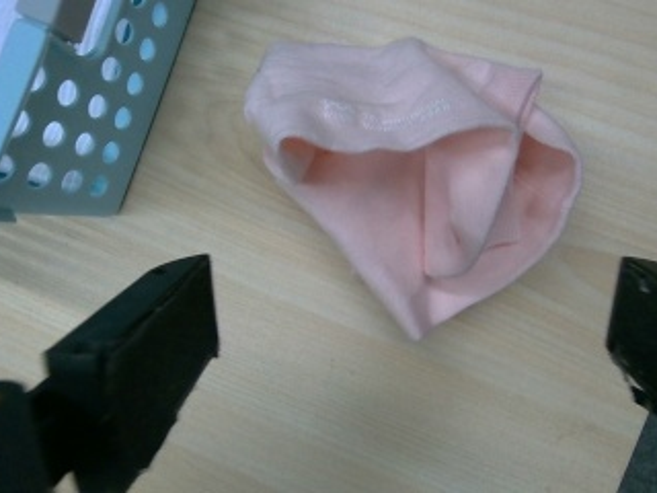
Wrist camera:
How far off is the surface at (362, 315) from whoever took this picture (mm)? 200
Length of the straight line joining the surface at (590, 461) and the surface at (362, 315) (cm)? 11.7
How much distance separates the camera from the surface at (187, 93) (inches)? 8.5
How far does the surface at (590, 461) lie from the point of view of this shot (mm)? 181
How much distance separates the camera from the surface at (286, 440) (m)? 0.207
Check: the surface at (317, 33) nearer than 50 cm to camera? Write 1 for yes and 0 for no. 1
